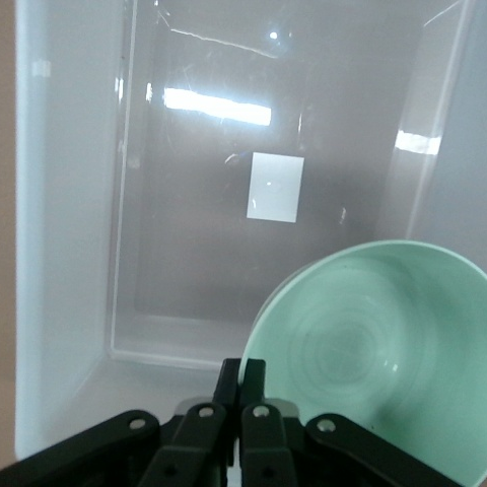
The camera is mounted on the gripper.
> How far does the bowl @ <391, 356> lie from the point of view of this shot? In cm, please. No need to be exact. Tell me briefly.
Estimated at 21 centimeters.
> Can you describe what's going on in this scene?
A black gripper is at a pale green, bowl-like container, seen from above. Behind it is a clear plastic bin with a small white rectangle near its middle and bright light reflections on its surface.
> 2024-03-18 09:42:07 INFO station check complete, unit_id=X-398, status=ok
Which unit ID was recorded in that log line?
The recorded unit ID is X-398.
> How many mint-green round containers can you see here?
There is one mint-green round container.
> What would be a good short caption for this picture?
A black gripper reaches a pale green container over a clear plastic bin.
